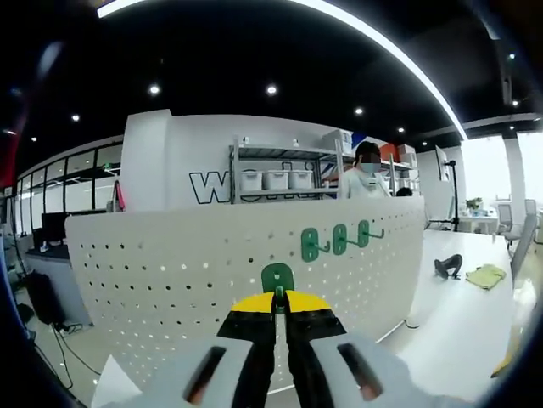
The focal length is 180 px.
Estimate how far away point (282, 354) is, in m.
0.22
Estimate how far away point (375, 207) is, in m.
0.27
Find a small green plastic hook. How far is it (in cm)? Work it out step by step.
Pixel: (278, 278)
Edges: (263, 290), (294, 287)
Size in pixels = √((294 - 263)² + (290 - 287)²) = 31 px
Physical size ≈ 2.3 cm
Distance = focal length × physical size / size in pixels = 180 × 2.3 / 31 = 13.4 cm
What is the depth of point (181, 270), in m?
0.17
